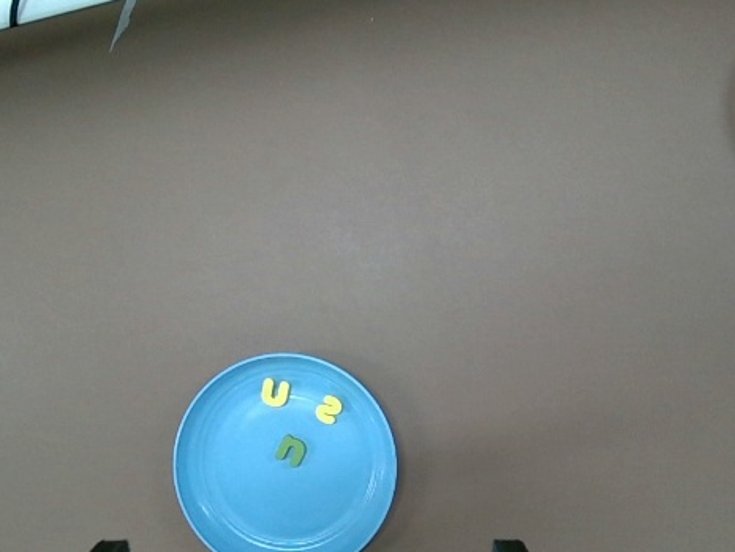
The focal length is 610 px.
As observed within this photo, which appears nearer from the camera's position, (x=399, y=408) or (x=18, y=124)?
(x=399, y=408)

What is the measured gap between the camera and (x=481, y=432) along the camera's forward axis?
545 mm

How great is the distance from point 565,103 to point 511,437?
0.305 metres

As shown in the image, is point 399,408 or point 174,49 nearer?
point 399,408

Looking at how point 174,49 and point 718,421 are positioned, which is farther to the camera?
point 174,49

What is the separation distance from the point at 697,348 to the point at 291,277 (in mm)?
369

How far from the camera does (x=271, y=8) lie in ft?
1.921

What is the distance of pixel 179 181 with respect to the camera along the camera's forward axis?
1.884ft

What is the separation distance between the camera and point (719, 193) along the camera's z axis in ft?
1.826

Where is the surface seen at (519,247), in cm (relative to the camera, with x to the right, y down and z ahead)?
(13.6, -2.5, 55.8)

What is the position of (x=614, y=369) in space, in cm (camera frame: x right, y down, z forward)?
(22.0, 8.4, 54.6)

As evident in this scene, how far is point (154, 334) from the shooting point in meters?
0.563

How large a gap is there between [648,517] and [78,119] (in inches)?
25.21

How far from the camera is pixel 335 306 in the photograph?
55.9cm

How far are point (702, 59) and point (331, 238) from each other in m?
0.369

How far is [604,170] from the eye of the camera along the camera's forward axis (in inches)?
22.12

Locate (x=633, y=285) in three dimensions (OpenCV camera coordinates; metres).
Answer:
(0.237, 0.009, 0.552)

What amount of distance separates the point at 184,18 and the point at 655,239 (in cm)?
47.9

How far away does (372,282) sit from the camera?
1.837 ft

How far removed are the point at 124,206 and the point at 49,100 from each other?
0.127 metres

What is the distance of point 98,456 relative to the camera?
555mm
